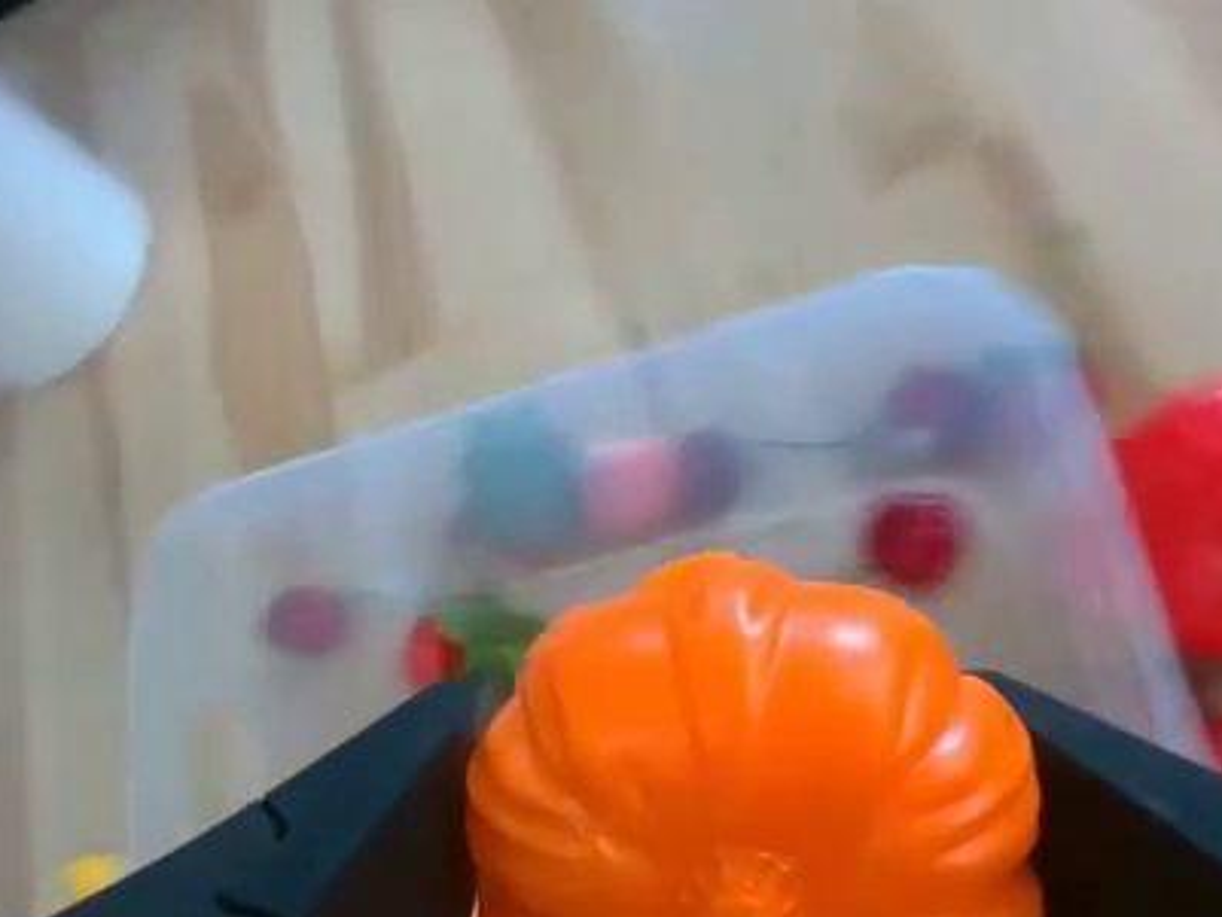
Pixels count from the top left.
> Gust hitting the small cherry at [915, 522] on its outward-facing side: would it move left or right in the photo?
left
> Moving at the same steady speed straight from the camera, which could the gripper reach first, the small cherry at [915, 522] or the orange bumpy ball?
the orange bumpy ball
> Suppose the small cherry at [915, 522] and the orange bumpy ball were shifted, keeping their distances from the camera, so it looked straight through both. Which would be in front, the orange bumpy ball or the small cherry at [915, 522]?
the orange bumpy ball
